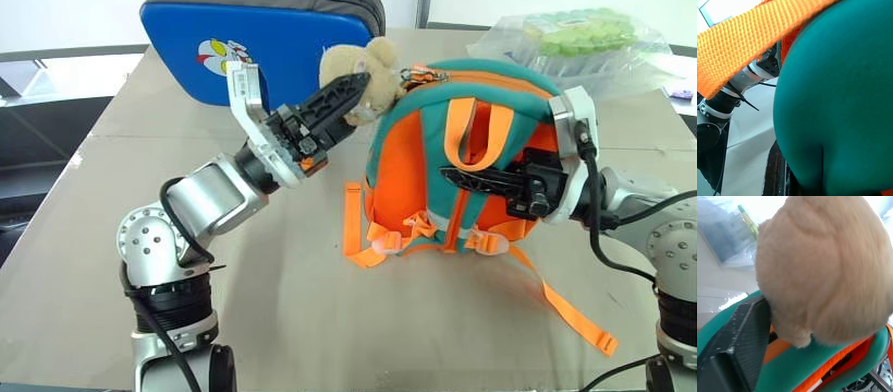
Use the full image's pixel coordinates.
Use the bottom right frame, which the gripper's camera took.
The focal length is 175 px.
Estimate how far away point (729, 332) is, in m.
0.06
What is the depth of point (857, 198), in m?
0.07
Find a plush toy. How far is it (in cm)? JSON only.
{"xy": [825, 268], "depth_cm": 6.8}
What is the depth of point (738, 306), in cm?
7.6
